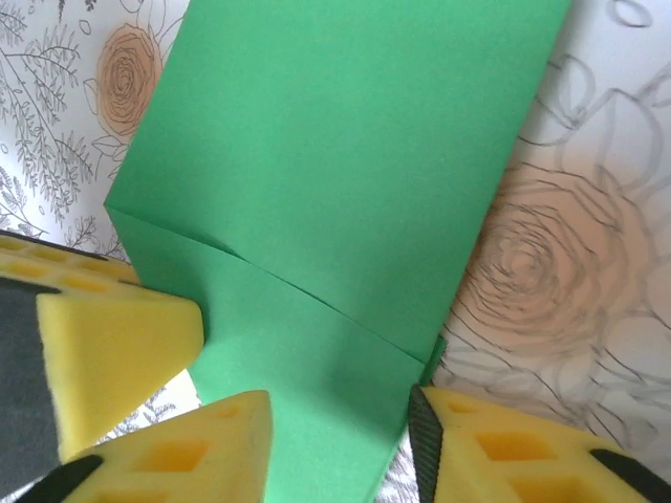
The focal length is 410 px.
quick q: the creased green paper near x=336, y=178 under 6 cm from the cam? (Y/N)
N
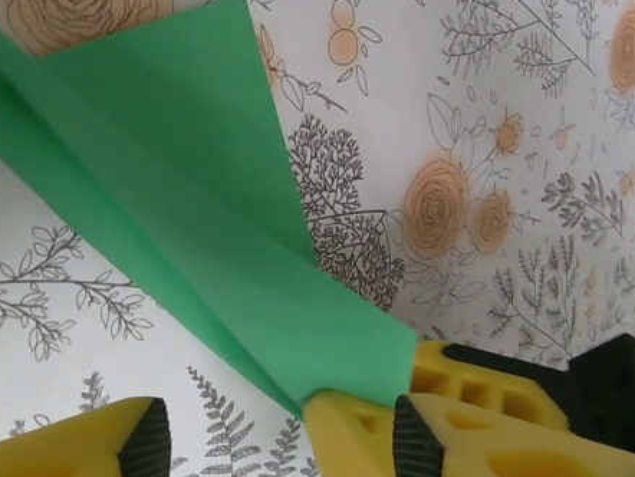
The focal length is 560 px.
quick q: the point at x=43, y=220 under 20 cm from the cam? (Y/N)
Y
